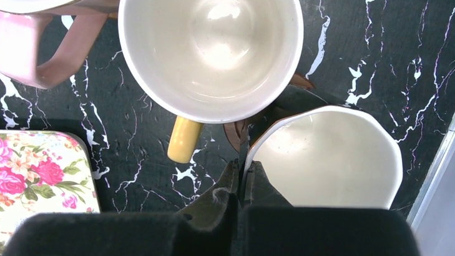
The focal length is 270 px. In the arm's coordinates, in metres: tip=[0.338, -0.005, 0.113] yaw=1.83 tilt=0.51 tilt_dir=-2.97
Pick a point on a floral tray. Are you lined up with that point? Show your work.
Floral tray: at (43, 172)
Going straight down, the gripper lands at: (243, 114)
Error right in the picture ≈ -0.186 m
Error up in the picture ≈ -0.051 m
Picture right, in the arm's axes = (cos(yaw), sin(yaw)) = (cos(1.83), sin(1.83)) = (-0.256, 0.967)
Picture up, in the arm's axes = (-sin(yaw), cos(yaw)) = (-0.967, -0.256)
Move = error right × picture right + error up × picture up = -0.186 × (-0.256, 0.967) + (-0.051) × (-0.967, -0.256) = (0.097, -0.167) m
New position = tip + move = (0.338, -0.005) + (0.097, -0.167) = (0.435, -0.172) m
Distance to move = √(0.097² + (-0.167)²) = 0.193 m
Lined up (within 0.02 m)? 0.193 ≥ 0.02, so no
